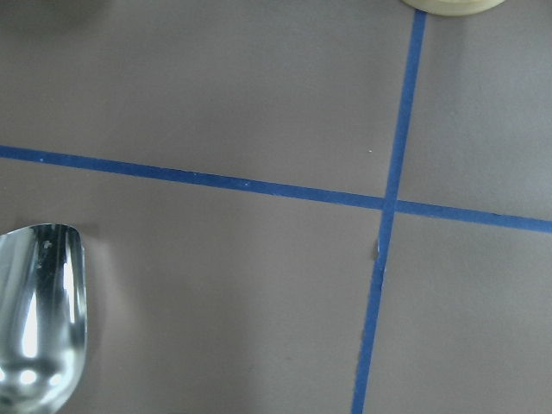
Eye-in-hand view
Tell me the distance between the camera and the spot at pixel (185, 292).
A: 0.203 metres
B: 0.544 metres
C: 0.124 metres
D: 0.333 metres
D
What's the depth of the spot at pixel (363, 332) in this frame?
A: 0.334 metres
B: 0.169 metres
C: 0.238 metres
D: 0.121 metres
A
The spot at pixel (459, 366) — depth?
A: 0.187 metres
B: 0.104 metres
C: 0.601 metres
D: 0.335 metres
D
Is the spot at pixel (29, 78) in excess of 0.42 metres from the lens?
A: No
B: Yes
A
